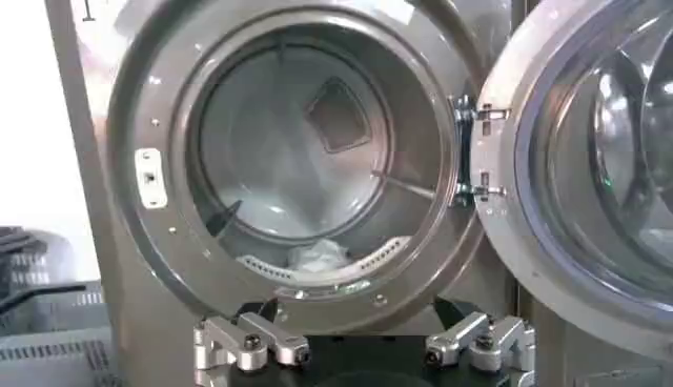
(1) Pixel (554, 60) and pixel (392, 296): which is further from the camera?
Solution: pixel (392, 296)
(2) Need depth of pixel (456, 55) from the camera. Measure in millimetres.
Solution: 184 mm
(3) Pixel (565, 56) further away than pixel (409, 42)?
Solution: no
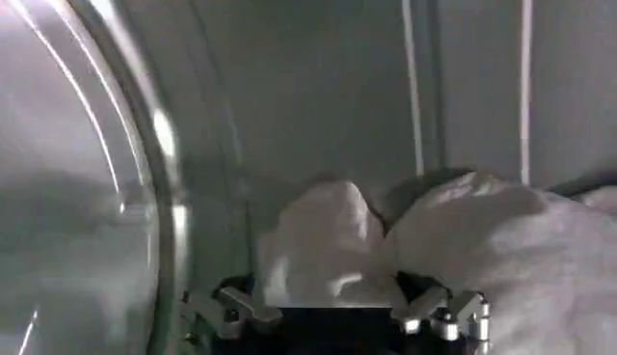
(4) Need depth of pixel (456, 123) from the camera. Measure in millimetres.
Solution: 223 mm
